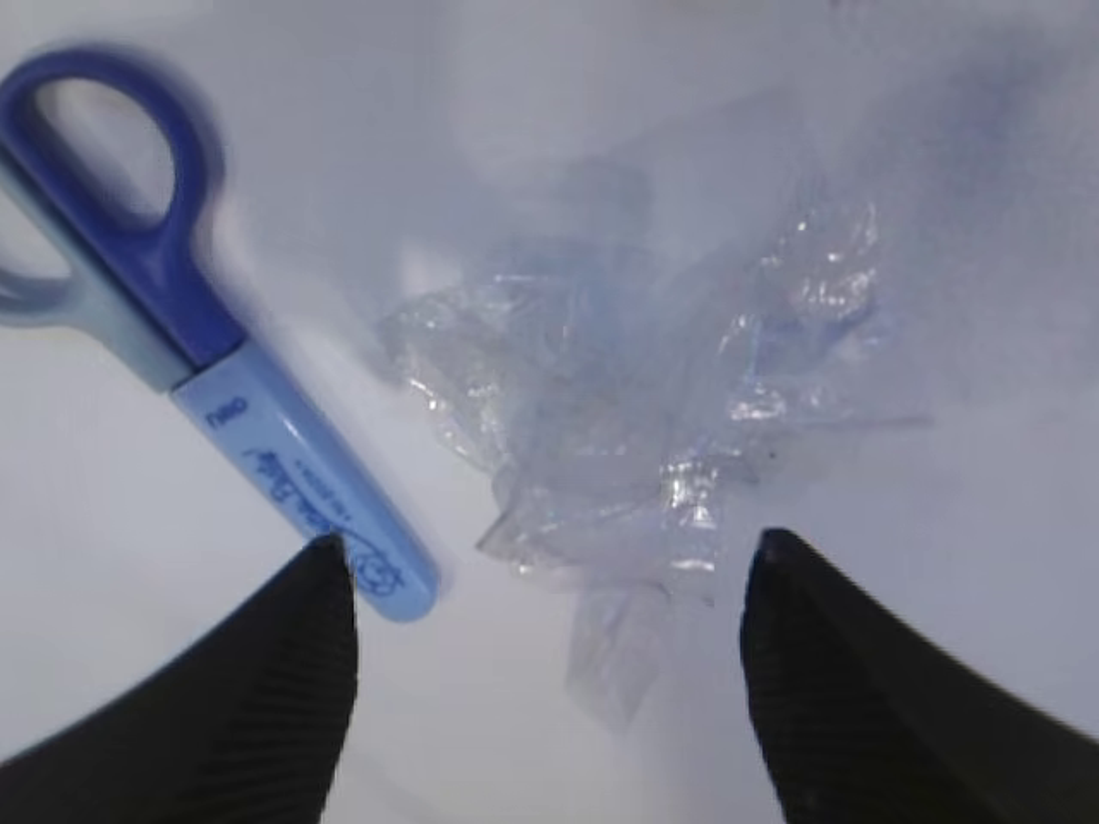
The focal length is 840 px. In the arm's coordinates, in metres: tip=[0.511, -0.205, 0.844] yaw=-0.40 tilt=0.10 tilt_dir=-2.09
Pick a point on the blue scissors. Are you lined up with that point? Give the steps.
Blue scissors: at (208, 380)
Going straight down, the gripper lands at: (543, 382)
Gap right in the picture ≈ -0.060 m
Gap up in the picture ≈ 0.004 m
Picture right, in the arm's axes = (cos(yaw), sin(yaw)) = (cos(-0.40), sin(-0.40)) = (0.921, -0.389)
Picture up, in the arm's axes = (-sin(yaw), cos(yaw)) = (0.389, 0.921)
Move = gap right · picture right + gap up · picture up = -0.060 · (0.921, -0.389) + 0.004 · (0.389, 0.921) = (-0.054, 0.027) m
Goal = tip + move = (0.511, -0.205) + (-0.054, 0.027) = (0.457, -0.178) m
Distance to move = √((-0.054)² + 0.027²) = 0.060 m
Lined up (within 0.02 m)? 0.060 ≥ 0.02, so no
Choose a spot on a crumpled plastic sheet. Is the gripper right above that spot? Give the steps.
Crumpled plastic sheet: at (636, 466)
Going straight down, the gripper lands at: (543, 382)
Gap right in the picture ≈ 0.020 m
Gap up in the picture ≈ -0.019 m
Picture right, in the arm's axes = (cos(yaw), sin(yaw)) = (cos(-0.40), sin(-0.40)) = (0.921, -0.389)
Picture up, in the arm's axes = (-sin(yaw), cos(yaw)) = (0.389, 0.921)
Move = gap right · picture right + gap up · picture up = 0.020 · (0.921, -0.389) + (-0.019) · (0.389, 0.921) = (0.011, -0.025) m
Goal = tip + move = (0.511, -0.205) + (0.011, -0.025) = (0.522, -0.230) m
Distance to move = √(0.011² + (-0.025)²) = 0.027 m
Lined up (within 0.02 m)? 0.027 ≥ 0.02, so no
